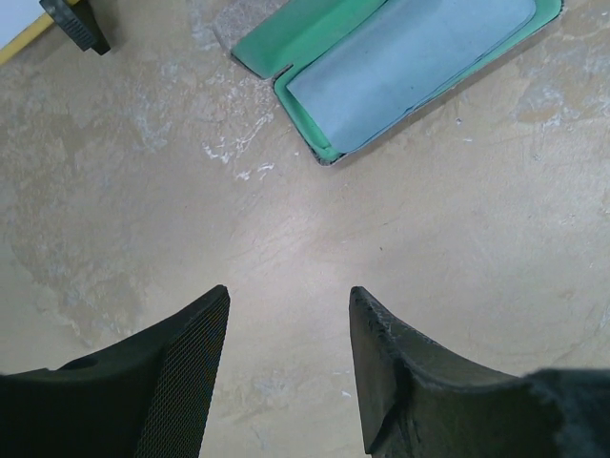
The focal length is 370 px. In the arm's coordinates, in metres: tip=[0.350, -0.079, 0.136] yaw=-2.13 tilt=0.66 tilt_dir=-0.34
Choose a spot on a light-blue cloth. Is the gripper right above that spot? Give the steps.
Light-blue cloth: at (384, 71)
Spot straight below the gripper: (325, 235)
Offset right in the image: about 0.038 m
Offset up in the image: about 0.107 m
Image right, in the arm's axes = (cos(yaw), sin(yaw)) = (cos(-2.13), sin(-2.13)) = (-0.531, -0.848)
Image up, in the arm's axes = (-sin(yaw), cos(yaw)) = (0.848, -0.531)
Move = offset right * image right + offset up * image up = 0.038 * (-0.531, -0.848) + 0.107 * (0.848, -0.531) = (0.071, -0.089) m
Goal = tip + move = (0.350, -0.079) + (0.071, -0.089) = (0.421, -0.168) m
Distance to move = sqrt(0.071^2 + (-0.089)^2) = 0.114 m
Lined up (within 0.02 m)? 0.114 >= 0.02, so no
